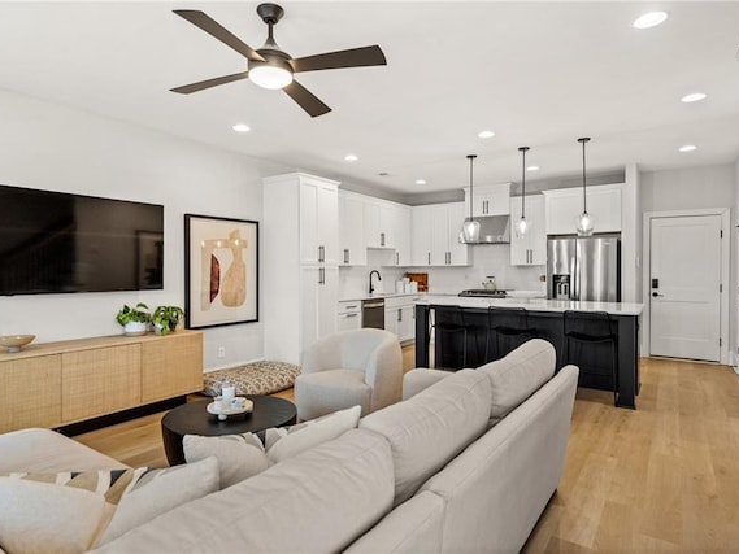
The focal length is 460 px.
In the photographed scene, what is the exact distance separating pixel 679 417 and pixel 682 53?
2931 mm

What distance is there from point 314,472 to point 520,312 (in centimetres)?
426

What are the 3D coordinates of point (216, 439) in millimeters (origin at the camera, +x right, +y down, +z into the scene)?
(-424, 449, 1270)

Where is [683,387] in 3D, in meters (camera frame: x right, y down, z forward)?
(3.38, 1.19, 5.04)

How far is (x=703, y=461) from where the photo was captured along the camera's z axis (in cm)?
316

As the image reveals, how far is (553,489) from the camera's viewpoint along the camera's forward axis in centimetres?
252

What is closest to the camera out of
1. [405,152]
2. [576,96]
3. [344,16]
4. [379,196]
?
[344,16]

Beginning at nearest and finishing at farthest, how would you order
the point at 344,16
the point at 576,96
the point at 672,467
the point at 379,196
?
the point at 344,16 < the point at 672,467 < the point at 576,96 < the point at 379,196

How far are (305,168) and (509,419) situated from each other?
5.10m

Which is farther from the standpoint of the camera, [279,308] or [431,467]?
[279,308]

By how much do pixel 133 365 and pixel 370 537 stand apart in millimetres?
3525

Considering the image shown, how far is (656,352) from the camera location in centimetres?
661

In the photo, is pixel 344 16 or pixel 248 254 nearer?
pixel 344 16

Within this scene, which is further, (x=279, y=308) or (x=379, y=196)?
(x=379, y=196)

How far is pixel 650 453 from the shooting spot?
328cm

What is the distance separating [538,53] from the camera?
118 inches

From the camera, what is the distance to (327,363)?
12.9 ft

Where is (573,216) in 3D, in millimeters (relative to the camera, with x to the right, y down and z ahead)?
(2877, -861, 6586)

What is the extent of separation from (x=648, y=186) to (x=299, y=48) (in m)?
5.71

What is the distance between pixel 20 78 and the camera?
3.31m

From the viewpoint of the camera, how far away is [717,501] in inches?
103

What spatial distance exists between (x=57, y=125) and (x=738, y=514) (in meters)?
5.38

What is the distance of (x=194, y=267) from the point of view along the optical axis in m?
4.89
